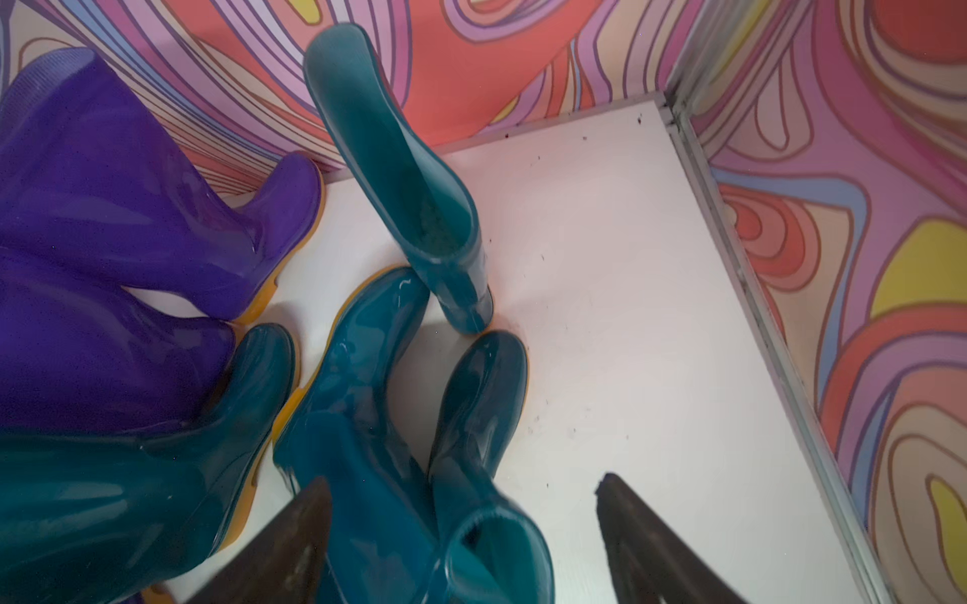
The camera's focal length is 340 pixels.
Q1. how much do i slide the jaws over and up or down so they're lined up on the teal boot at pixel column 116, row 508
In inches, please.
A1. Left 10.8 inches, then down 6.4 inches

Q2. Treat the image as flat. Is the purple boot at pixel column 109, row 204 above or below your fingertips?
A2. Above

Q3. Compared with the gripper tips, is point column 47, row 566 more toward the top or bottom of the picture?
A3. Bottom

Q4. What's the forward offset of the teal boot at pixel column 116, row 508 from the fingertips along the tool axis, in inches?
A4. About 4.0 inches

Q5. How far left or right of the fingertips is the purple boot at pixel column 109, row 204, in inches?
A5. Left 11.3 inches

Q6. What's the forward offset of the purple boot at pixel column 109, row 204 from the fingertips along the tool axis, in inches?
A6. About 8.2 inches

